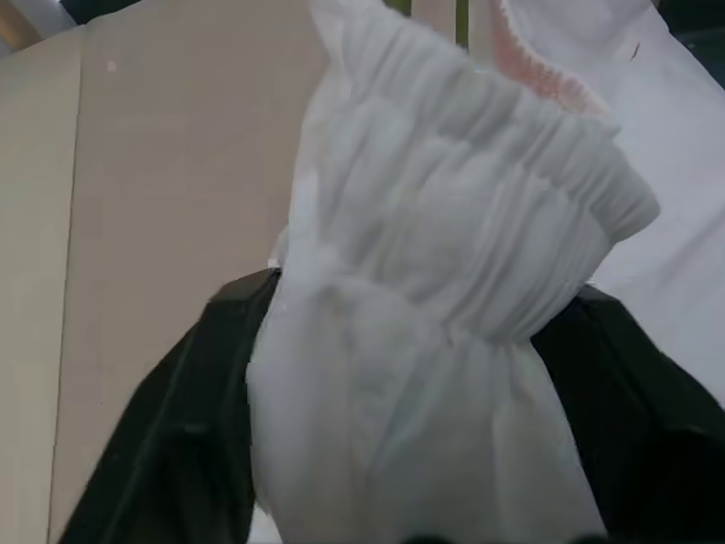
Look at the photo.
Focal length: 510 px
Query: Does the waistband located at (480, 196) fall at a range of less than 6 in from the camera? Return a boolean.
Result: true
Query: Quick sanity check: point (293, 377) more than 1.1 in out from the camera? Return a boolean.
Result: true
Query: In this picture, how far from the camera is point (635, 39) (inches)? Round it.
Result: Point (635, 39) sits 12 in from the camera.
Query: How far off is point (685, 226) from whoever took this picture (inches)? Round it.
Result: Point (685, 226) has a depth from the camera of 9 in.
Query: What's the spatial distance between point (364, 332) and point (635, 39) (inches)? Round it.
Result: Point (364, 332) and point (635, 39) sit about 12 in from each other.
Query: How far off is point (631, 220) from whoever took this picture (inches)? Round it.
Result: Measured from the camera, point (631, 220) is 3 in away.
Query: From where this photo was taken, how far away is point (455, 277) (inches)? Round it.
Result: Point (455, 277) is at a depth of 3 in.
